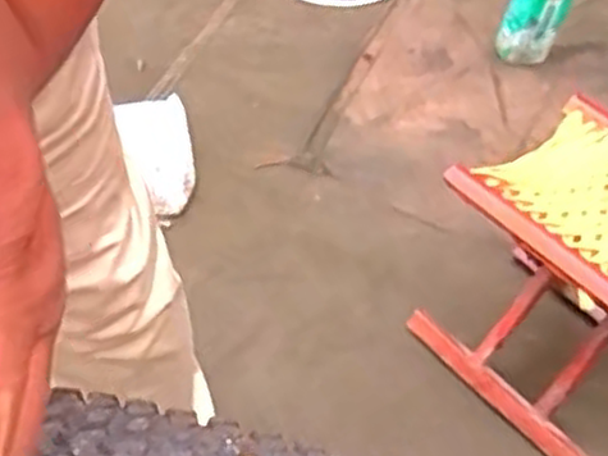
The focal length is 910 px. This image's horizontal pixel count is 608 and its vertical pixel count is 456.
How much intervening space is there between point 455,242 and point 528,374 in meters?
0.240

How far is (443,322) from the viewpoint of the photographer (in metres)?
1.265

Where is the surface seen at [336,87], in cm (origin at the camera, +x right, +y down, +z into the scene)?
(5.8, -25.3, 163.8)

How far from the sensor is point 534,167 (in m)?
1.072

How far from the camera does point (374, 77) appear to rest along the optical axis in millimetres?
1630

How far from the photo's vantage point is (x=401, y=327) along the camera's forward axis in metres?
1.257

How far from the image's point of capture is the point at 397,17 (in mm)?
1730

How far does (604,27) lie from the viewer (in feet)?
5.957

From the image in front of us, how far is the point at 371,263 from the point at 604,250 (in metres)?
0.425

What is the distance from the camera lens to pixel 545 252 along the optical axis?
0.990 m

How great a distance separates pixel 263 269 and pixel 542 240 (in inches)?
18.24

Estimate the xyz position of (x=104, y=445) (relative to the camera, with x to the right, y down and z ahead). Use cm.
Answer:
(-5.6, 6.1, 25.6)

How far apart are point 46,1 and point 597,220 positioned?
876 millimetres

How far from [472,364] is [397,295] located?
16.3 cm

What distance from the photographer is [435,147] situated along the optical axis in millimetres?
1501

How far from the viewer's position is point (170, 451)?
0.252 meters

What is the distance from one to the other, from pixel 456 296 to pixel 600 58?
2.413ft

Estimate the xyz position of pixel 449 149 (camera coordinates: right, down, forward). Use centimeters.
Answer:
(24.1, -13.0, 150.0)
